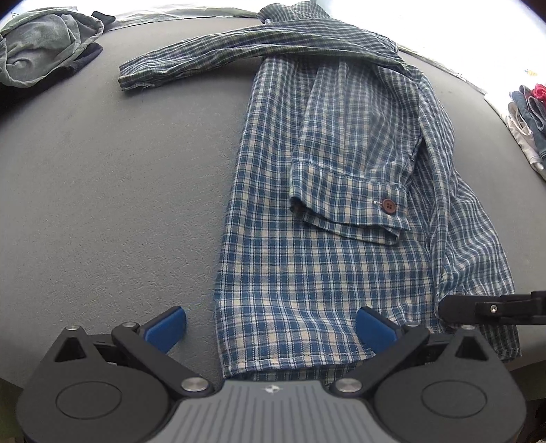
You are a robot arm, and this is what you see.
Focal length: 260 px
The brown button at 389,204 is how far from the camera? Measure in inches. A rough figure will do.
8

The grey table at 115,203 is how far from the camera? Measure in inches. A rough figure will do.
7

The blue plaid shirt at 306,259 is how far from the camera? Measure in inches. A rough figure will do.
7

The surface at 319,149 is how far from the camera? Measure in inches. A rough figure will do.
9

